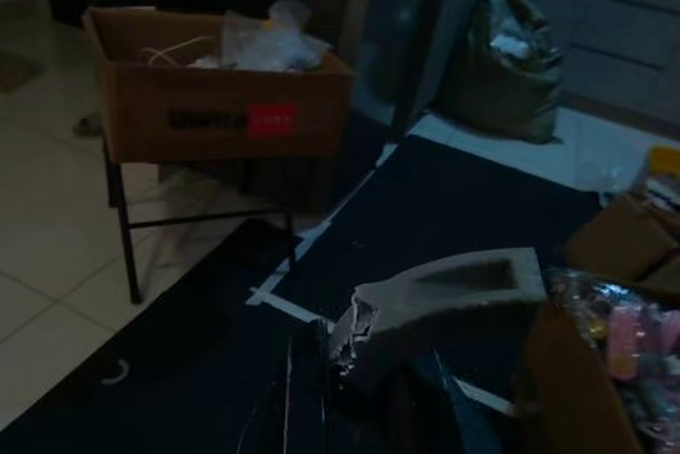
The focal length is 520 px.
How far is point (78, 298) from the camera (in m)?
1.157
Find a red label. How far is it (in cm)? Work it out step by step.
Location: (269, 120)
Edge pixels: (248, 120), (297, 120)
Apparent span = 297 - 248 = 49 px
Actual span ≈ 9.1 cm
Depth = focal length * actual span / apparent span = 520 * 9.1 / 49 = 96.6 cm
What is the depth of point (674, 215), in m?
1.203
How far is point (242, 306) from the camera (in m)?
1.208
